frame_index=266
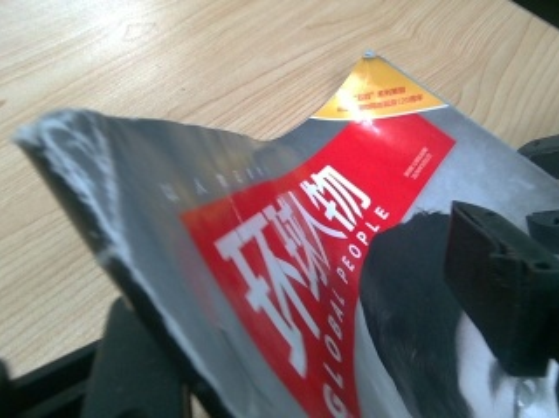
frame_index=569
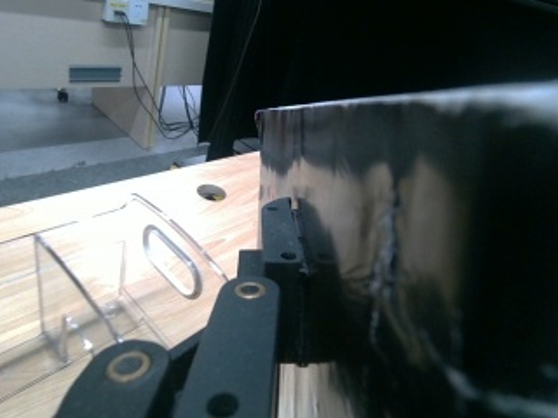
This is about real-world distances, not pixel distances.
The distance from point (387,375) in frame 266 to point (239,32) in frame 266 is 192 millimetres.
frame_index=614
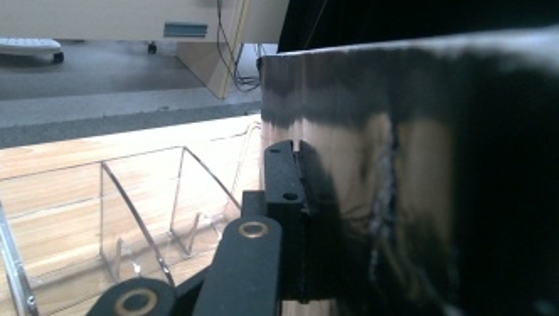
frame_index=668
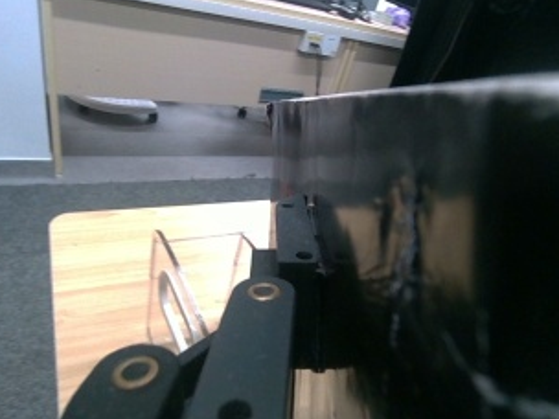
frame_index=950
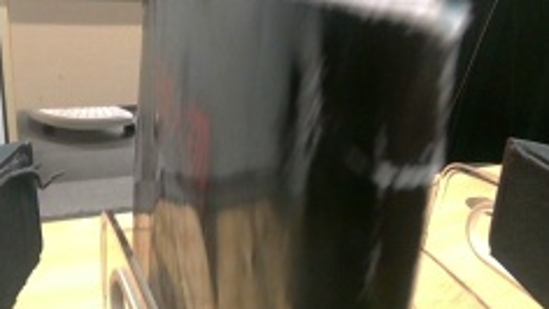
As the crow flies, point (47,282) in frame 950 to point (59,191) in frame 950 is 1347 millimetres.
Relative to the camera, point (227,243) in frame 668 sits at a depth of 364 millimetres.
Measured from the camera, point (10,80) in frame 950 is 1345 millimetres away.
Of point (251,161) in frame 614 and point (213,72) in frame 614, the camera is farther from point (213,72) in frame 614.
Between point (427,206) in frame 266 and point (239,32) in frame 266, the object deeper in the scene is point (239,32) in frame 266.
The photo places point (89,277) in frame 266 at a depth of 143 millimetres.
